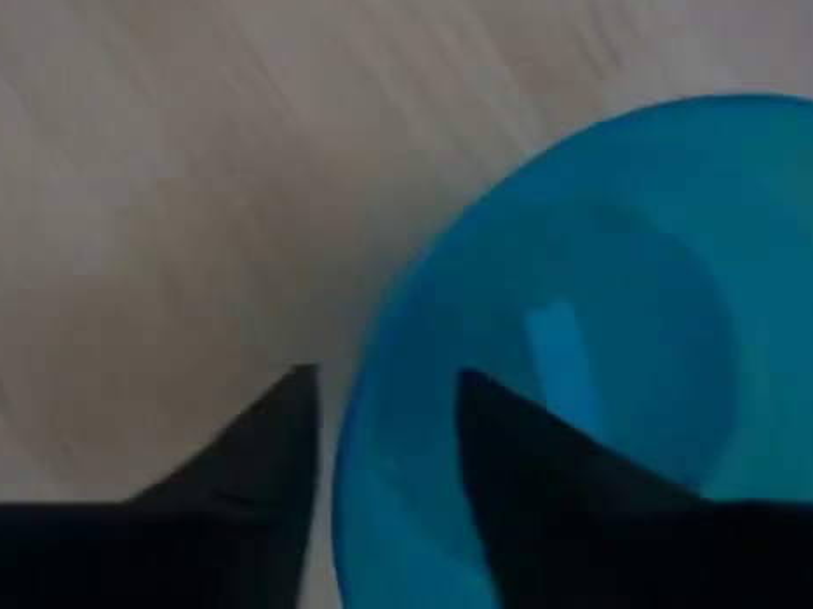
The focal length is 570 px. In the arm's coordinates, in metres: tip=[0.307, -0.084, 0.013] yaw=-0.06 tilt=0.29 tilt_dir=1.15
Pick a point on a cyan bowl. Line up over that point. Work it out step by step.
Cyan bowl: pixel (585, 350)
Going straight down, the gripper lands at: (367, 375)
Error right in the picture ≈ 0.052 m
Error up in the picture ≈ 0.004 m
Picture right, in the arm's axes = (cos(yaw), sin(yaw)) = (cos(-0.06), sin(-0.06)) = (0.998, -0.060)
Picture up, in the arm's axes = (-sin(yaw), cos(yaw)) = (0.060, 0.998)
Move = error right × picture right + error up × picture up = 0.052 × (0.998, -0.060) + 0.004 × (0.060, 0.998) = (0.052, 0.001) m
Target = tip + move = (0.307, -0.084) + (0.052, 0.001) = (0.359, -0.083) m
Distance to move = √(0.052² + 0.001²) = 0.052 m
Lined up already (within 0.02 m)? 0.052 ≥ 0.02, so no
